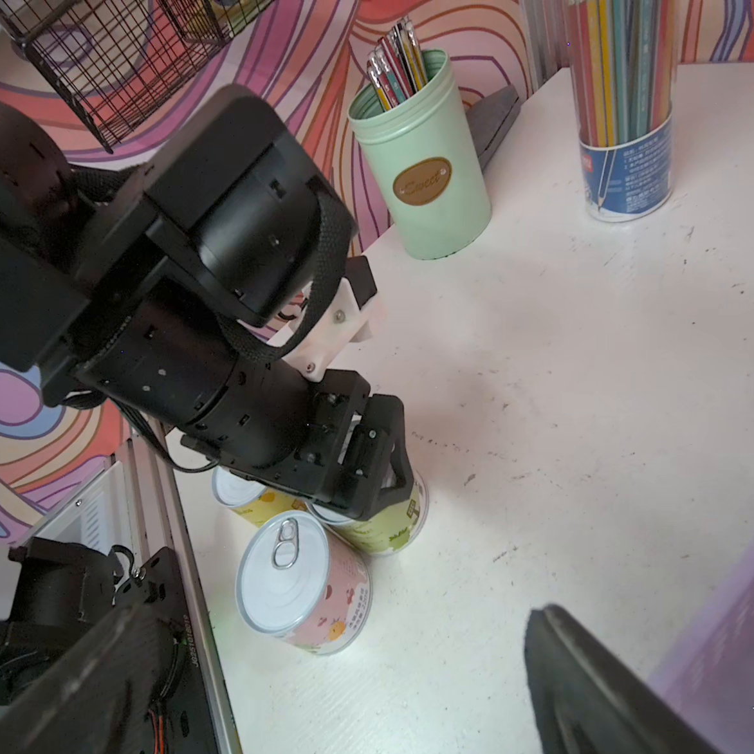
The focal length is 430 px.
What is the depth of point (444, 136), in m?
0.41
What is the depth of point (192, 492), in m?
0.47
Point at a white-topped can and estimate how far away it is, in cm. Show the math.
Pixel: (301, 580)
Endpoints: (243, 556), (369, 606)
Size in pixels = sqrt((369 - 243)^2 + (606 - 556)^2) = 136 px
True size: about 9.4 cm
Distance from the camera = focal length * true size / size in pixels = 430 * 9.4 / 136 = 29.7 cm
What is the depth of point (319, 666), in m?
0.30
